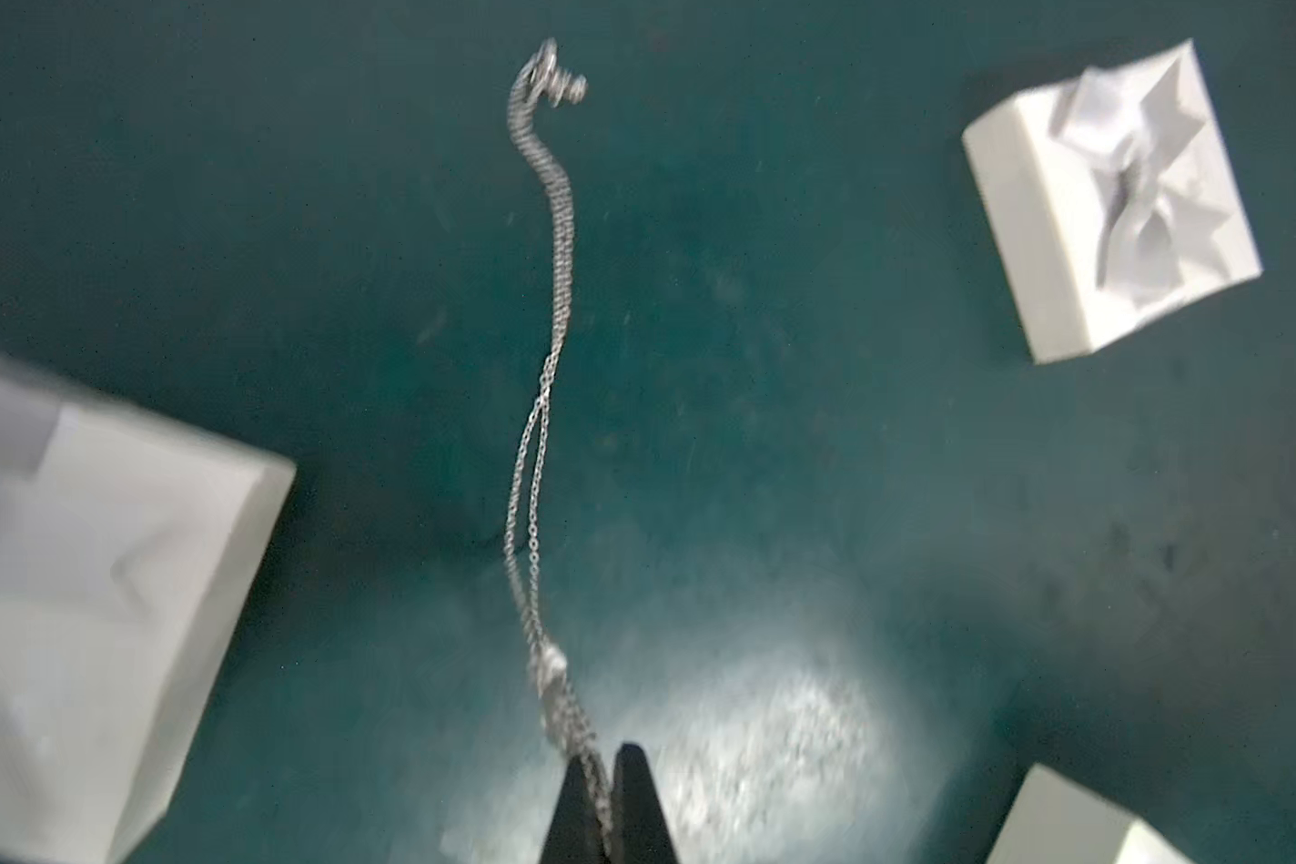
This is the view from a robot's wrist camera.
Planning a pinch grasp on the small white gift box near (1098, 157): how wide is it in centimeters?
7.4

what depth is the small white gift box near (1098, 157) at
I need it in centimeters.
17.8

